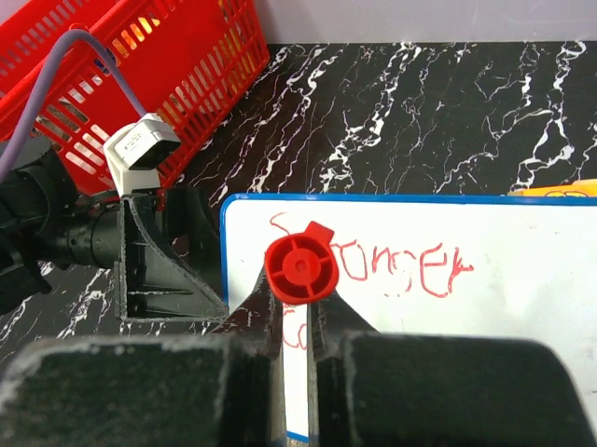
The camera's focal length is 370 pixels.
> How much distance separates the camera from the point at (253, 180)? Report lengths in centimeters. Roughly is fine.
53 centimeters
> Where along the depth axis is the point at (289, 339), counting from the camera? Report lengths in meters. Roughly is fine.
0.30 meters
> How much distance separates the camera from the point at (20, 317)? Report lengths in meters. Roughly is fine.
0.55 meters
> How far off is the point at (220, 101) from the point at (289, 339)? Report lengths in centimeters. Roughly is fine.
45 centimeters
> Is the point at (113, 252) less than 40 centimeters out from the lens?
yes
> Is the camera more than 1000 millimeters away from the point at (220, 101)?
no
